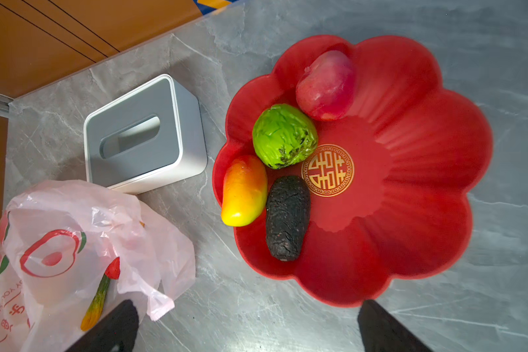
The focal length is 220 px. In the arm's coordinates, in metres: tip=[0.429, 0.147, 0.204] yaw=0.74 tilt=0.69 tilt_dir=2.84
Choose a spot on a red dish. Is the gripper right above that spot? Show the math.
Red dish: at (393, 170)
Spot straight below the gripper: (302, 253)
Offset right in the picture ≈ 0.093 m
Offset up in the picture ≈ 0.081 m
Picture right, in the arm's axes = (cos(yaw), sin(yaw)) = (cos(0.74), sin(0.74)) = (0.738, 0.674)
Picture up, in the arm's axes = (-sin(yaw), cos(yaw)) = (-0.674, 0.738)
Move = offset right × picture right + offset up × picture up = 0.093 × (0.738, 0.674) + 0.081 × (-0.674, 0.738) = (0.014, 0.122) m
Target = tip + move = (0.429, 0.147) + (0.014, 0.122) = (0.443, 0.269) m
Length of the move = √(0.014² + 0.122²) = 0.123 m
Lined up (within 0.02 m)? 0.123 ≥ 0.02, so no
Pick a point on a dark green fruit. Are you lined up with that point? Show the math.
Dark green fruit: at (288, 206)
Spot straight below the gripper: (302, 253)
Offset right in the picture ≈ -0.011 m
Offset up in the picture ≈ 0.044 m
Picture right, in the arm's axes = (cos(yaw), sin(yaw)) = (cos(0.74), sin(0.74)) = (0.738, 0.674)
Picture up, in the arm's axes = (-sin(yaw), cos(yaw)) = (-0.674, 0.738)
Move = offset right × picture right + offset up × picture up = -0.011 × (0.738, 0.674) + 0.044 × (-0.674, 0.738) = (-0.038, 0.025) m
Target = tip + move = (0.429, 0.147) + (-0.038, 0.025) = (0.391, 0.172) m
Length of the move = √((-0.038)² + 0.025²) = 0.045 m
Lined up (within 0.02 m)? 0.045 ≥ 0.02, so no
